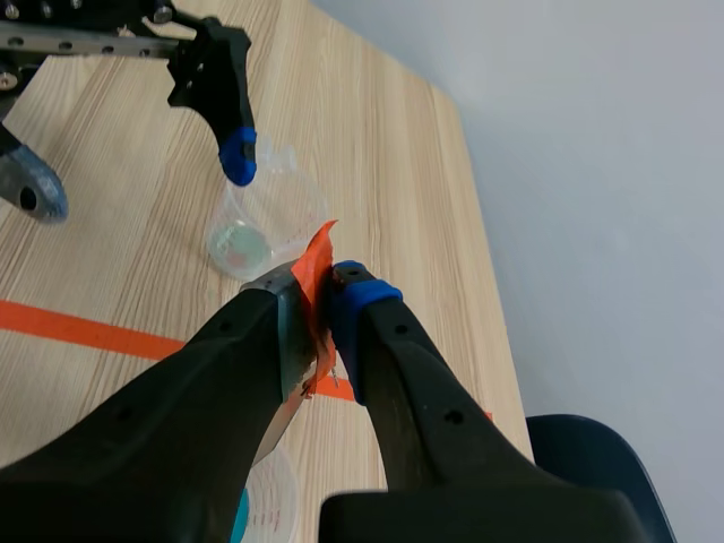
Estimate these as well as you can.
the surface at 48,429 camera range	27.8 centimeters
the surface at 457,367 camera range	53.0 centimeters
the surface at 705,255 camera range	81.8 centimeters
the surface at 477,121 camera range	91.0 centimeters
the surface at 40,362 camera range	29.2 centimeters
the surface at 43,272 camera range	32.0 centimeters
